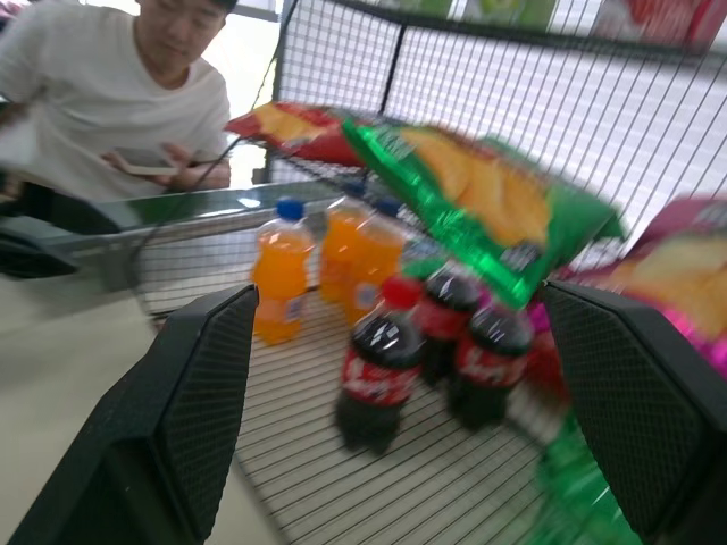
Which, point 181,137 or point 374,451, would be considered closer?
point 374,451

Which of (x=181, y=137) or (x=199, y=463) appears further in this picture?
(x=181, y=137)

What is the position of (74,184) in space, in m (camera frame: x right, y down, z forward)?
(-0.577, -0.179, 0.898)

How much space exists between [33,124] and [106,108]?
14.3 cm

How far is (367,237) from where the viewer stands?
1.684 ft

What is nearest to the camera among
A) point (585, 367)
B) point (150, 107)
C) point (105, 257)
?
point (585, 367)

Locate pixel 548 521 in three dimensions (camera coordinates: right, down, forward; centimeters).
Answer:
(12.2, 16.2, 28.7)

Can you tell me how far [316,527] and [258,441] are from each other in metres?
0.085

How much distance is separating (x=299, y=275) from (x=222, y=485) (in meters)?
0.381

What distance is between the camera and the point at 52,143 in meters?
0.873

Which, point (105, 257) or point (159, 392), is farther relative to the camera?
point (105, 257)

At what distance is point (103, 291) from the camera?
0.502m

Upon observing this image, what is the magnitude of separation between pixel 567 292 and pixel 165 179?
38.15 inches

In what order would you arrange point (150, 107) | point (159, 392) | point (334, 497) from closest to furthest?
point (159, 392) → point (334, 497) → point (150, 107)

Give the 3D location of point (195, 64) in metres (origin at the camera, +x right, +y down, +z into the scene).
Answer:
(-0.341, -0.436, 0.929)

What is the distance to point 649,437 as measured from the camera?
0.223 feet

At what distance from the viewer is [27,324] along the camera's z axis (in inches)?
17.03

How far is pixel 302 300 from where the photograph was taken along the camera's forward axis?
46.5 cm

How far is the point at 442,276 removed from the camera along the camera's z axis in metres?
0.443

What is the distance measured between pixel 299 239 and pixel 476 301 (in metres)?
0.181

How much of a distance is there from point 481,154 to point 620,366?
240 mm

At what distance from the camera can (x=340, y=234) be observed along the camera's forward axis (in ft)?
1.744

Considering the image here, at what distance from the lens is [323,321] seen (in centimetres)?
52.4
